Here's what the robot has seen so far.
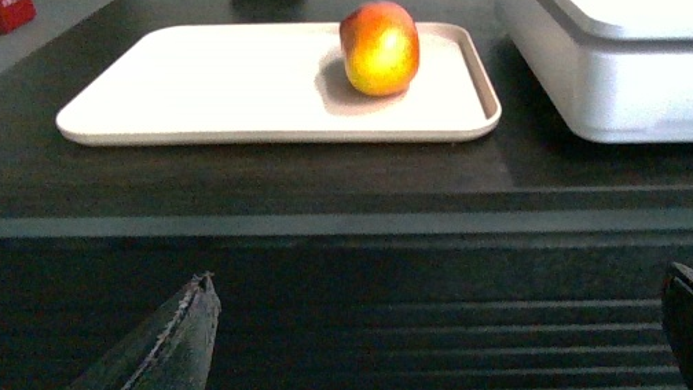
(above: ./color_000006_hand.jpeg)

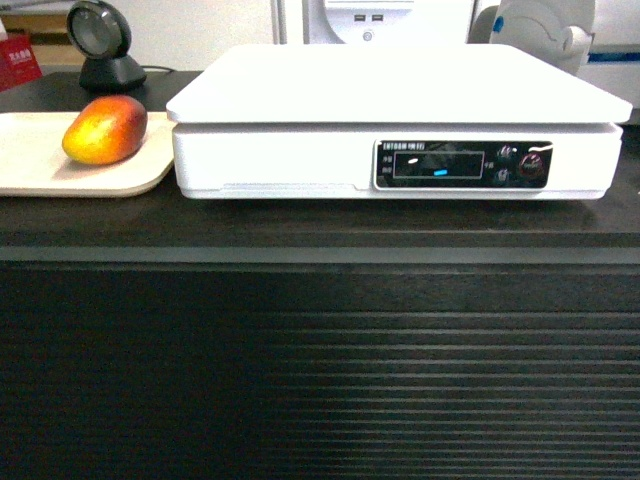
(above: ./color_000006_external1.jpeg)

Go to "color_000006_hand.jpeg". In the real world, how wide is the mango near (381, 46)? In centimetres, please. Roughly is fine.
6
